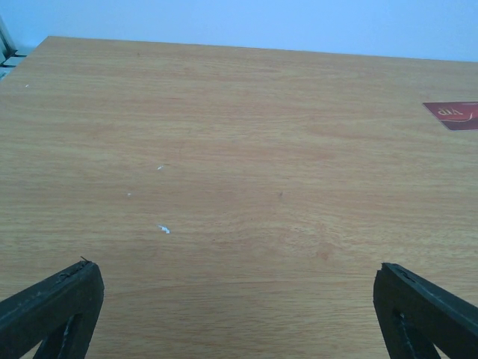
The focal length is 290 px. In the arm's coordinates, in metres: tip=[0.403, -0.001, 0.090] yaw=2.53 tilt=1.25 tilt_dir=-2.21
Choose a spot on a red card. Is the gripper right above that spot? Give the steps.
Red card: at (458, 116)
Spot straight below the gripper: (225, 353)
Offset right in the picture ~ 0.258 m
Offset up in the picture ~ 0.247 m
Picture right, in the arm's axes = (cos(yaw), sin(yaw)) = (cos(2.53), sin(2.53)) = (-0.819, 0.574)
Picture up, in the arm's axes = (-sin(yaw), cos(yaw)) = (-0.574, -0.819)
Move = offset right * picture right + offset up * picture up = 0.258 * (-0.819, 0.574) + 0.247 * (-0.574, -0.819) = (-0.353, -0.054) m
New position = tip + move = (0.403, -0.001) + (-0.353, -0.054) = (0.050, -0.055) m
Length of the move = sqrt((-0.353)**2 + (-0.054)**2) = 0.357 m
Lined up (within 0.02 m)? 0.357 >= 0.02, so no
